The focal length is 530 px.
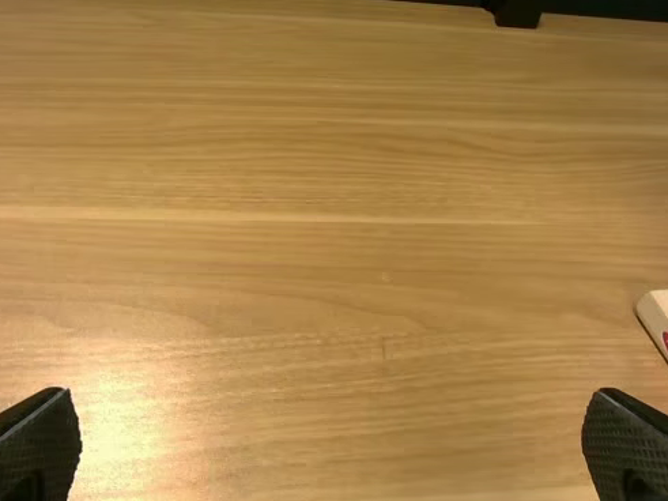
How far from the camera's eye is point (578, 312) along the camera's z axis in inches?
11.20

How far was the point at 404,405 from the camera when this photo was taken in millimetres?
234

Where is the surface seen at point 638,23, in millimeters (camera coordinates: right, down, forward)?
(348, -259, 604)

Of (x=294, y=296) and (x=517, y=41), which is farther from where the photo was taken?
(x=517, y=41)

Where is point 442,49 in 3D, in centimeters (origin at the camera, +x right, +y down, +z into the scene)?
(10.2, -18.8, 49.5)

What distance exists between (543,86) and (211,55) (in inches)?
11.33

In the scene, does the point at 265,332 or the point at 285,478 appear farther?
the point at 265,332

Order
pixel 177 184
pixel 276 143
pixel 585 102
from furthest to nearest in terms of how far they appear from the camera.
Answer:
pixel 585 102
pixel 276 143
pixel 177 184

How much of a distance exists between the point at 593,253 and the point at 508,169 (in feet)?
0.277

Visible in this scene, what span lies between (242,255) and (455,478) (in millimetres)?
149

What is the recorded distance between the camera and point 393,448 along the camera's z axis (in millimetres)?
220

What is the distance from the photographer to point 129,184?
314mm

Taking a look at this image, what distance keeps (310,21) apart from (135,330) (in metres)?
0.375

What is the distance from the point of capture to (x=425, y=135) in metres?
0.387

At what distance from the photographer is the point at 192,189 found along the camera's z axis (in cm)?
31.6

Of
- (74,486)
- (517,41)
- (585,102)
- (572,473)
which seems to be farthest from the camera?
(517,41)

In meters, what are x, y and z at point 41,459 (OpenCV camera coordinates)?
(-0.039, 0.028, 0.070)

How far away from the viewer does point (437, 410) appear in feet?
0.768

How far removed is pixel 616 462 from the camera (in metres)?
0.075

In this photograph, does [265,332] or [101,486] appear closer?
[101,486]

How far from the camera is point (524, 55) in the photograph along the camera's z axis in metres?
0.508

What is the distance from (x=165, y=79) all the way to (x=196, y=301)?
8.66 inches

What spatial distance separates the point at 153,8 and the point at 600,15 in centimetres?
49.9
